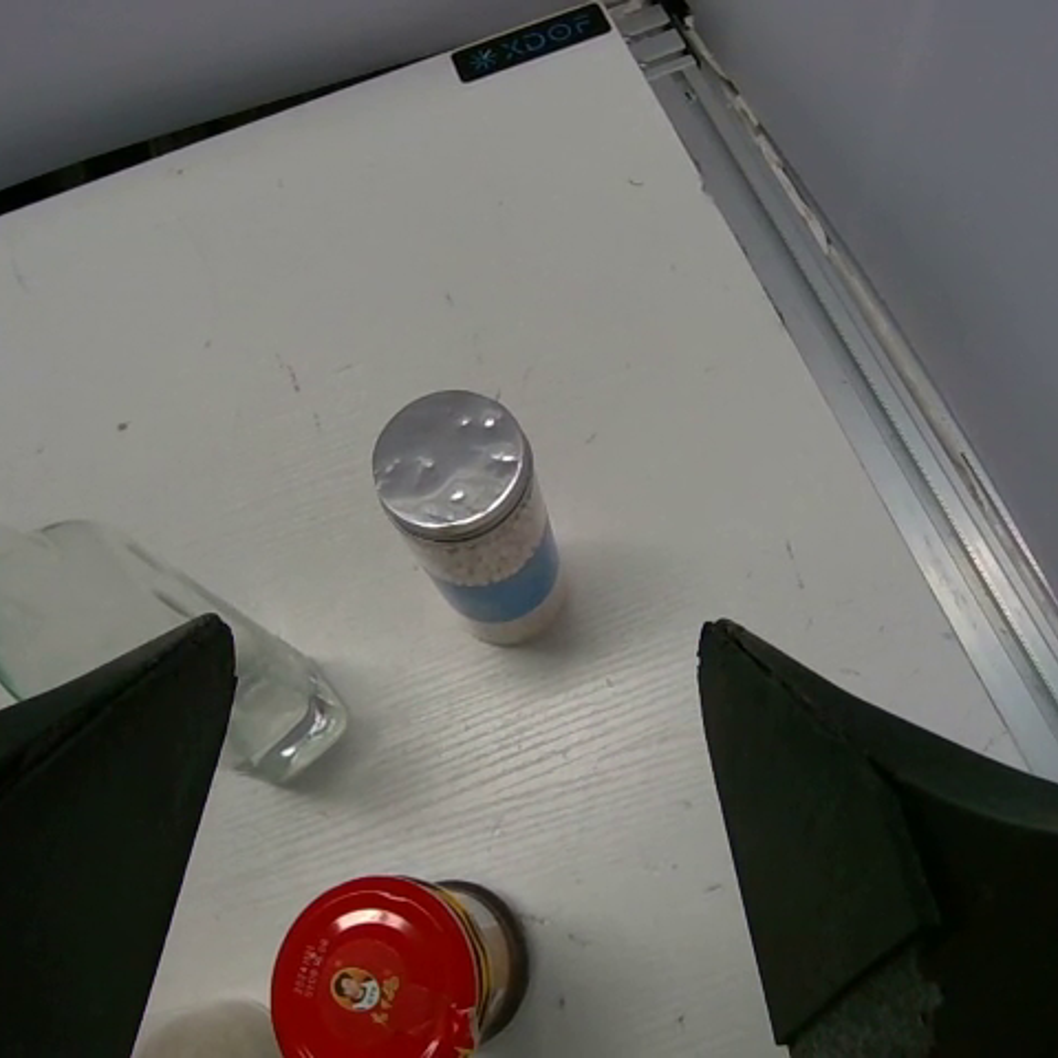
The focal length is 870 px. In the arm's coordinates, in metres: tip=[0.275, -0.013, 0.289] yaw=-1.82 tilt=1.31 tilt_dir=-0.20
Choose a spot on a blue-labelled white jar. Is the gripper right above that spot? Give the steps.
Blue-labelled white jar: at (452, 461)
Where the gripper would land: (595, 819)
Error right in the picture ≈ -0.035 m
Error up in the picture ≈ 0.107 m
Picture right, in the arm's axes = (cos(yaw), sin(yaw)) = (cos(-1.82), sin(-1.82)) = (-0.247, -0.969)
Picture up, in the arm's axes = (-sin(yaw), cos(yaw)) = (0.969, -0.247)
Move = error right × picture right + error up × picture up = -0.035 × (-0.247, -0.969) + 0.107 × (0.969, -0.247) = (0.112, 0.007) m
New position = tip + move = (0.275, -0.013) + (0.112, 0.007) = (0.387, -0.006) m
Distance to move = √(0.112² + 0.007²) = 0.112 m
Lined up (within 0.02 m)? 0.112 ≥ 0.02, so no
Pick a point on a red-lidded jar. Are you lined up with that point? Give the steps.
Red-lidded jar: at (395, 968)
Where the gripper would land: (595, 819)
Error right in the picture ≈ -0.052 m
Error up in the picture ≈ -0.059 m
Picture right, in the arm's axes = (cos(yaw), sin(yaw)) = (cos(-1.82), sin(-1.82)) = (-0.247, -0.969)
Picture up, in the arm's axes = (-sin(yaw), cos(yaw)) = (0.969, -0.247)
Move = error right × picture right + error up × picture up = -0.052 × (-0.247, -0.969) + (-0.059) × (0.969, -0.247) = (-0.044, 0.065) m
New position = tip + move = (0.275, -0.013) + (-0.044, 0.065) = (0.231, 0.052) m
Distance to move = √((-0.044)² + 0.065²) = 0.078 m
Lined up (within 0.02 m)? 0.078 ≥ 0.02, so no
